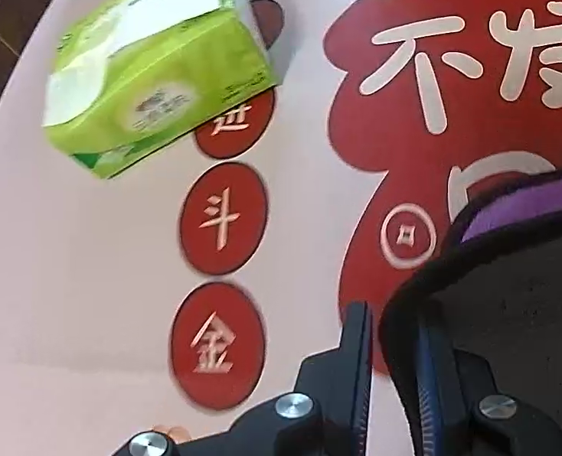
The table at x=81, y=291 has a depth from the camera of 11 in.
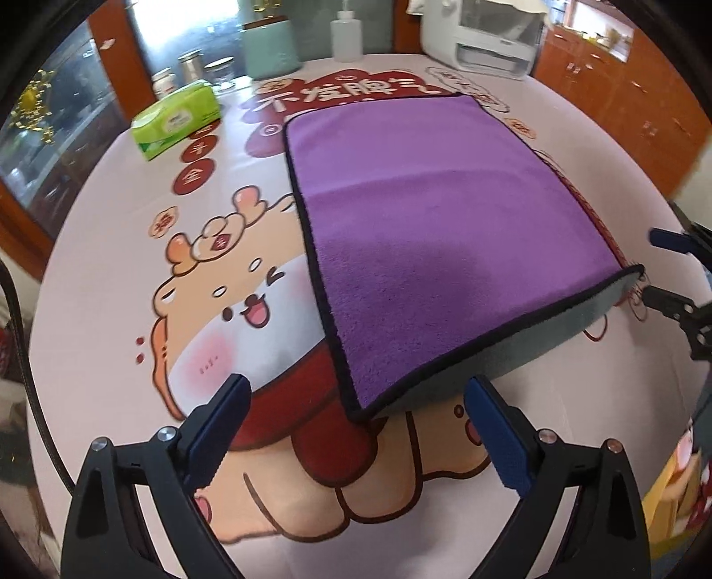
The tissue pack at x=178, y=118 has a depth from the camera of 10 in.
